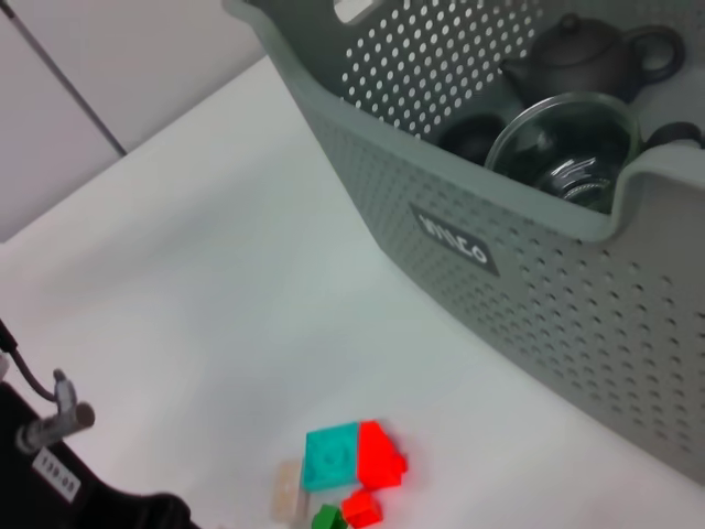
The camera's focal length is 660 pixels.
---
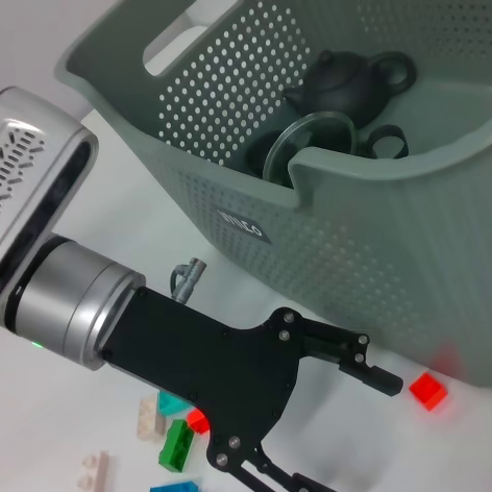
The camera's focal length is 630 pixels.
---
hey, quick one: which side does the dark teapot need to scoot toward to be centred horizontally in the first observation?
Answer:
left
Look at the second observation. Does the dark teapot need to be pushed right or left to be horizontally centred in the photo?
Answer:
left
